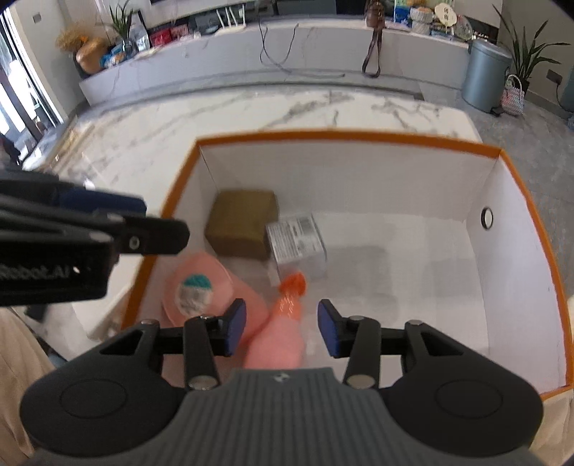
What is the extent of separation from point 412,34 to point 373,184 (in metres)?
1.491

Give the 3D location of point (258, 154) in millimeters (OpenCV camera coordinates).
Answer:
(-22, -78, 234)

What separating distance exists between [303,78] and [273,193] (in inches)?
55.32

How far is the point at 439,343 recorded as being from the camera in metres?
0.072

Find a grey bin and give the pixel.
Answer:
(488,77)

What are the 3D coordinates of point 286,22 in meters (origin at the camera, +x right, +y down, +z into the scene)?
(0.022, -1.353, 1.256)

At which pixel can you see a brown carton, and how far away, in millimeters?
(244,222), 252 millimeters

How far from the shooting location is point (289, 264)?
0.226 m

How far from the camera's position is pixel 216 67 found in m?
1.485

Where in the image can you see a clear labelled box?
[298,244]

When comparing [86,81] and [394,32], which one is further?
[86,81]

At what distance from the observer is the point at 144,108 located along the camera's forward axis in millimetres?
561

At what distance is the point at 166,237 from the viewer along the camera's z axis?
0.362 ft

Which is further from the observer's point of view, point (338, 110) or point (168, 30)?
point (168, 30)

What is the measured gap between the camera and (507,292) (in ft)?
0.573

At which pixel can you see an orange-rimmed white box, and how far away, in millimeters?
(344, 136), 207 millimeters

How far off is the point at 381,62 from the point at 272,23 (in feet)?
2.333

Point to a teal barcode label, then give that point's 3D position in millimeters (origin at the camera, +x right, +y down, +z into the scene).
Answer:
[201, 287], at (-55, 31, 174)

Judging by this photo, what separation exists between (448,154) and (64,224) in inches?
10.46

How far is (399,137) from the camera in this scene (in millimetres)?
198

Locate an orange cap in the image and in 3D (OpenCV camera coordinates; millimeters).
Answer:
[293, 284], at (9, 37, 227)

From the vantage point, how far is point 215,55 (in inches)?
55.30

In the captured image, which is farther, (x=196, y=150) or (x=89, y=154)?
(x=89, y=154)
